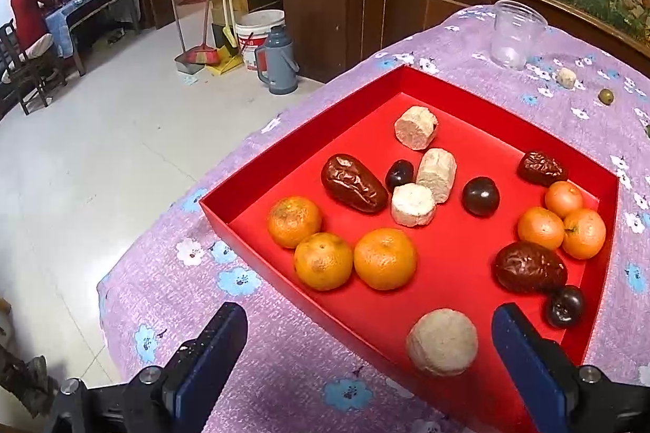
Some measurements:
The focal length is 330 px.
### If I add a logo on one half, which half makes it overlap the part of the red tray at pixel (487,138), right or left?
A. right
B. left
A

### Suppose the photo fades out column by column, beginning on the left. Is the red tray at pixel (487,138) gone before the middle of the picture?
A. no
B. yes
A

